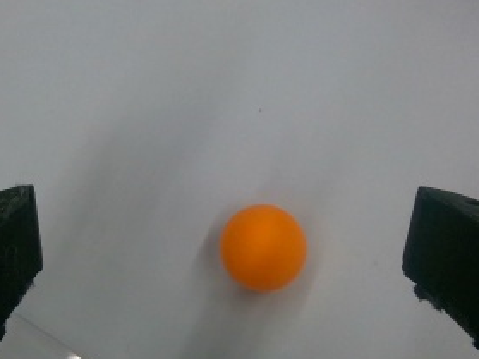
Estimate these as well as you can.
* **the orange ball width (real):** 3.8 centimetres.
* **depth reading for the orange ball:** 16.1 centimetres.
